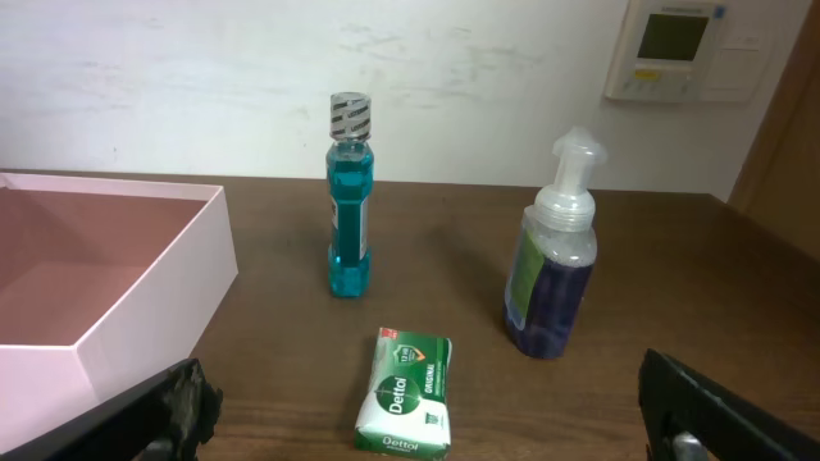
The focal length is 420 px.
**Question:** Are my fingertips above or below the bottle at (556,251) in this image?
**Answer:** Below.

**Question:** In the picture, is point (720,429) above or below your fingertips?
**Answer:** Below.

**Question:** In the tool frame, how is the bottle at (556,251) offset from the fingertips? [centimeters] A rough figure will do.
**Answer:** 11 cm right, 7 cm down and 19 cm forward.

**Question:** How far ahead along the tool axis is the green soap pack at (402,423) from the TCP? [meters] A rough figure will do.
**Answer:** 0.10 m.

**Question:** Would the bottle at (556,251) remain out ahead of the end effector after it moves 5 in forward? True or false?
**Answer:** True.

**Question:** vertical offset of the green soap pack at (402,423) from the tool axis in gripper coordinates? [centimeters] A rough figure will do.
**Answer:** 13 cm down.

